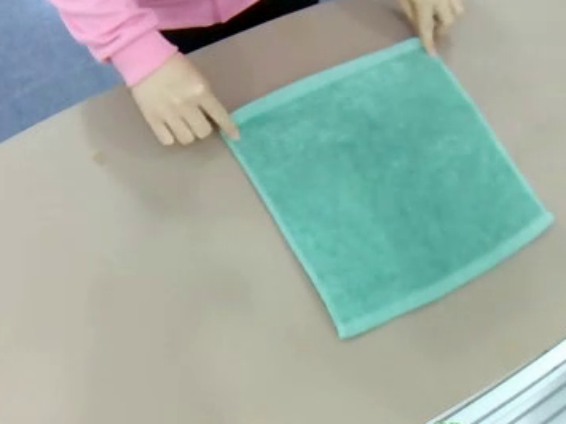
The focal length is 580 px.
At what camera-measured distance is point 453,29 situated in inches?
34.07

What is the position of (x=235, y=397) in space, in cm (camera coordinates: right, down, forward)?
(-5.5, 21.2, 64.0)

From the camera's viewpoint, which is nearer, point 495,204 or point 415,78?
point 495,204

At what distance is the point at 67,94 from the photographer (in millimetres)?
1847

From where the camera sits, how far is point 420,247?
0.718m

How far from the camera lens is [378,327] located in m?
0.678

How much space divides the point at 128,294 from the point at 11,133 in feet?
4.482

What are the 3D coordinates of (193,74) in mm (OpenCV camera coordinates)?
(-106, -168, 684)

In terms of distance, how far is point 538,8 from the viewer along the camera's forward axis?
2.953 ft

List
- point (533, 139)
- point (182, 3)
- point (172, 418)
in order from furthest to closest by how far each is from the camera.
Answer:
point (182, 3) > point (533, 139) > point (172, 418)

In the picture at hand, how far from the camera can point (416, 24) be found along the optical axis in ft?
2.695

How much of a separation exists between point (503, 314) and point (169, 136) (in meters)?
0.473

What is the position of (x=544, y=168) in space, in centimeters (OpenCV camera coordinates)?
(37.2, -7.1, 77.3)

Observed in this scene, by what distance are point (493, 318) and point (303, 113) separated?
0.368 m

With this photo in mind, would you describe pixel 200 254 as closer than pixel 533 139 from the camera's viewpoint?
Yes

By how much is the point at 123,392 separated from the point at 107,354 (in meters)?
0.051

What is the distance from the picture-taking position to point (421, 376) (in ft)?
2.147

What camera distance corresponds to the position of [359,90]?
80.9 centimetres

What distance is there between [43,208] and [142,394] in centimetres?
28.5

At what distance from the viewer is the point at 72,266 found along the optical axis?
0.698 meters

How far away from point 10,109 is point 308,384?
162.4 centimetres

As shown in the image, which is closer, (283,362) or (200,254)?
(283,362)

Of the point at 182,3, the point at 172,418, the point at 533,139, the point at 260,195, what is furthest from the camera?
the point at 182,3
